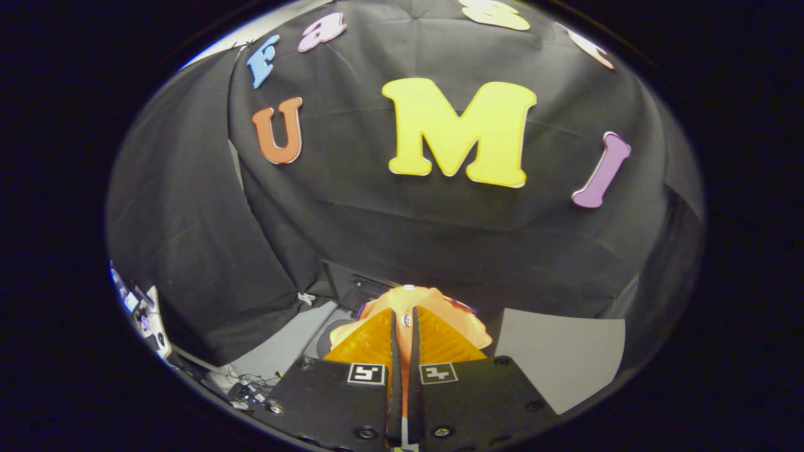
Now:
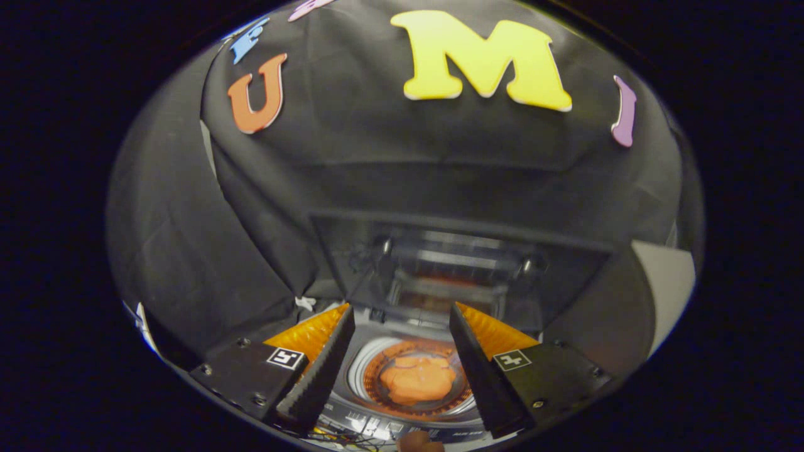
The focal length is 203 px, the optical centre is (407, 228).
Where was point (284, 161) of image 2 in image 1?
[301, 193]
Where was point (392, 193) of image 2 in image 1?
[380, 231]
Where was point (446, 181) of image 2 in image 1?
[417, 229]
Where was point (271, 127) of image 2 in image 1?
[292, 164]
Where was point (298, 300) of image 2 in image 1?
[300, 295]
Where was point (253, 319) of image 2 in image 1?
[259, 305]
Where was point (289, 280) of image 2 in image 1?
[296, 279]
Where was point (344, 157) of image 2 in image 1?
[347, 201]
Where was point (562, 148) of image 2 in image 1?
[515, 214]
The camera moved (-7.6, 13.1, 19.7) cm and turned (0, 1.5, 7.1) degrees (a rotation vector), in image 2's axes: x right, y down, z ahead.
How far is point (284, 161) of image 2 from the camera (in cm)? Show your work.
Same point in image 1: (301, 193)
Lens distortion: too large to triangulate
Depth by eye ≈ 51.1 cm
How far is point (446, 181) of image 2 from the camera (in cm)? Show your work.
Same point in image 1: (417, 229)
Lens distortion: too large to triangulate
Depth by eye ≈ 47.0 cm
